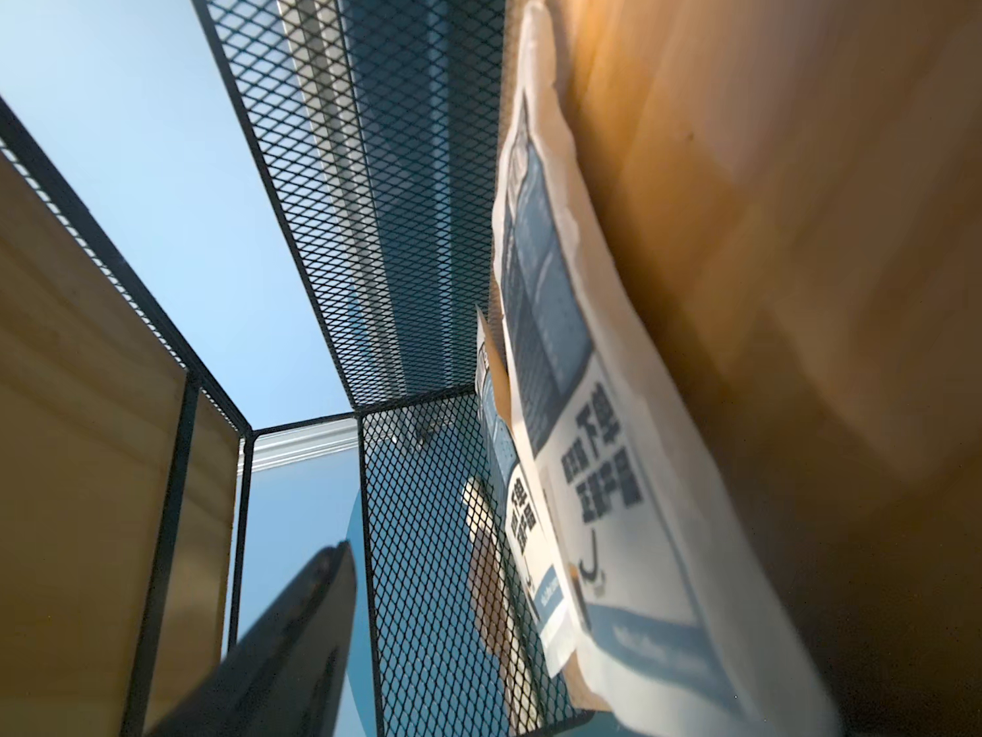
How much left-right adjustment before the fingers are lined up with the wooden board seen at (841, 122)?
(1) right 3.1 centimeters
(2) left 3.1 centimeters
(1)
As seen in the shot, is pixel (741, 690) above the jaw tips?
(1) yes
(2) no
(2)
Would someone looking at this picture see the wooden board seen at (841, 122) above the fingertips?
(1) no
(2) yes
(2)
